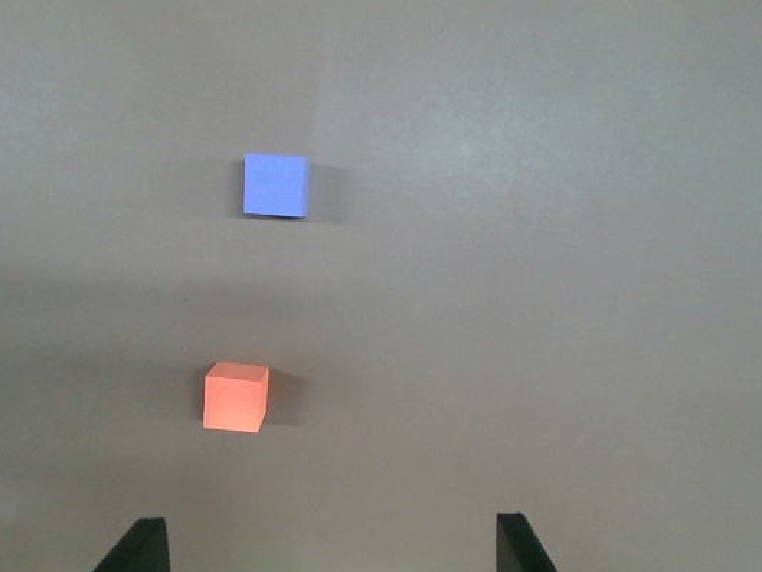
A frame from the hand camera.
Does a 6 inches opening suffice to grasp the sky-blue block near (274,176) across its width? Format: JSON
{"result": true}
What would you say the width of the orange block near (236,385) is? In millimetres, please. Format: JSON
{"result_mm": 68}
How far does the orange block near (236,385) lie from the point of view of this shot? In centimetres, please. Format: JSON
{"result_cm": 61.4}
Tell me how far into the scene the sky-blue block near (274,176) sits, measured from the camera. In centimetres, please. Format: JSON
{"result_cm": 56.7}
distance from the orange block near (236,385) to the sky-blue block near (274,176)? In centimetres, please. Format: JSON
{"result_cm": 22.8}
